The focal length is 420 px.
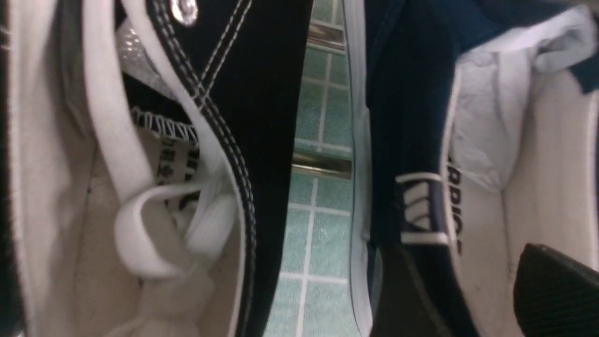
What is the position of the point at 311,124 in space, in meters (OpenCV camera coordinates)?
(0.006, -0.033, 0.280)

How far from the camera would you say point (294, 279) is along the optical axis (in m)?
0.253

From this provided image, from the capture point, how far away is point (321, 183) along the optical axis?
27.2 cm

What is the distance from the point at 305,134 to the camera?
0.278m

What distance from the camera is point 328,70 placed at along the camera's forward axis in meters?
0.294

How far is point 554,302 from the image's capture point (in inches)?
3.98

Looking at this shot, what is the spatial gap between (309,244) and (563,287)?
6.76 inches

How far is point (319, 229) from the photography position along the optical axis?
26.5 centimetres

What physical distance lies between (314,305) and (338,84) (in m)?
0.148

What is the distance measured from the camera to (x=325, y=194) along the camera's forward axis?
27.1cm

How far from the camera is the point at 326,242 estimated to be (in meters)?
0.264

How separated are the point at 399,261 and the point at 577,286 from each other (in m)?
0.040

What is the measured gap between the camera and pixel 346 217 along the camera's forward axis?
27.1 cm

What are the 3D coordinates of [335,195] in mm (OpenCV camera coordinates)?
(21, 14, 273)

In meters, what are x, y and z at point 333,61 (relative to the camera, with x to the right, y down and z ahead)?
(0.021, -0.079, 0.297)
